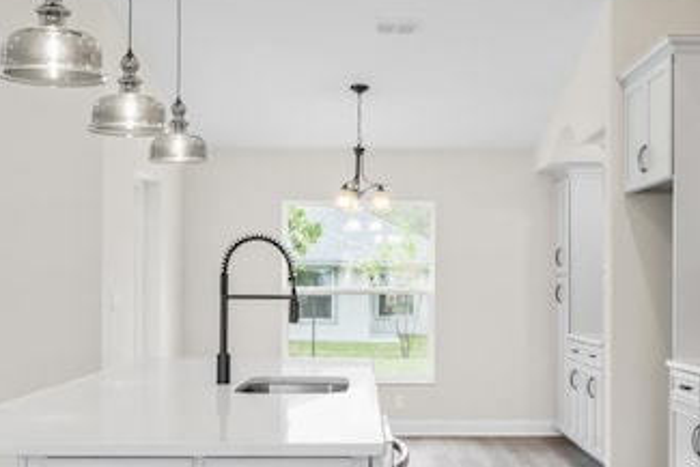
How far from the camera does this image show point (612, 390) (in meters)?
5.17

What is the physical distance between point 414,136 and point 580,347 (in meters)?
2.08

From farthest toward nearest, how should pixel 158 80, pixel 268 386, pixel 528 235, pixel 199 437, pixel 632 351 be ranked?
pixel 528 235
pixel 158 80
pixel 632 351
pixel 268 386
pixel 199 437

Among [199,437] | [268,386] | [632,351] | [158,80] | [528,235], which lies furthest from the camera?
[528,235]

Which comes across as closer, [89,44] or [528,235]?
[89,44]

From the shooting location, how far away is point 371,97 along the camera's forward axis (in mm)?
6811

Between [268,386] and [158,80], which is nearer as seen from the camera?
[268,386]

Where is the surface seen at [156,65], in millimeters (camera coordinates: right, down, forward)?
(-1236, -1068, 6279)

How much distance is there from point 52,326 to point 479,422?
12.1ft

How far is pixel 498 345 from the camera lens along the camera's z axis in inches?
303

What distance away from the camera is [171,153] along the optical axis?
12.1 ft

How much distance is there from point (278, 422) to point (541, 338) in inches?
219

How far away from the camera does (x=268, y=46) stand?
6010 millimetres

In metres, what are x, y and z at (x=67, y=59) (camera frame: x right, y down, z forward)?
(-0.70, -0.43, 2.45)

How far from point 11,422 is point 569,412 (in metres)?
5.31

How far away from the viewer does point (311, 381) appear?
354 centimetres

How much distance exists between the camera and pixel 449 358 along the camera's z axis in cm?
771

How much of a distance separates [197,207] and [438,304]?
6.90 feet

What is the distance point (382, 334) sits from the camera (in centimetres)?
789

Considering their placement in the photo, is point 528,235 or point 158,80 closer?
point 158,80

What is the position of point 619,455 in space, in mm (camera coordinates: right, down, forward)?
(1471, 1212, 5179)

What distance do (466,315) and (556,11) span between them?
2915 mm

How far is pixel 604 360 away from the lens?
591 cm
